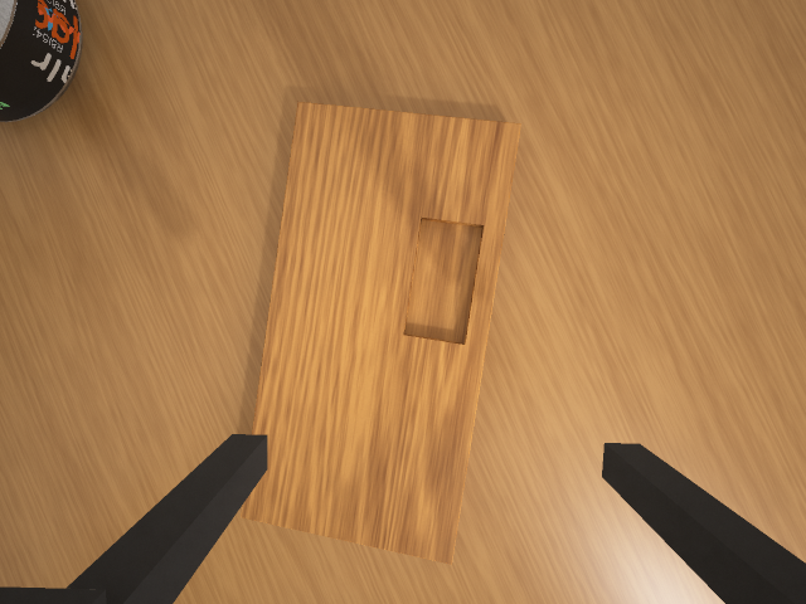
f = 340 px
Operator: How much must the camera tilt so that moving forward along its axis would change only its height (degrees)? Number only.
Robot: 6
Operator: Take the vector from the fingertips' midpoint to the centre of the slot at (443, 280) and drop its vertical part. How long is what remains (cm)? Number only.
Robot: 5
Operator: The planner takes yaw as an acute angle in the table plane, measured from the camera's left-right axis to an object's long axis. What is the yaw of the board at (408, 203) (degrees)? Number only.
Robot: 81
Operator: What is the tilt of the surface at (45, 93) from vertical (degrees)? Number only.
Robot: 0
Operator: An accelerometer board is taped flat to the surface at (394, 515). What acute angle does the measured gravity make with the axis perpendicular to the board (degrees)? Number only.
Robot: 0
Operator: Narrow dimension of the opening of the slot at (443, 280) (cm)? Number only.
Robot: 3
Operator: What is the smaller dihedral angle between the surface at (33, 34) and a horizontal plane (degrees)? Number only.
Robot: 90
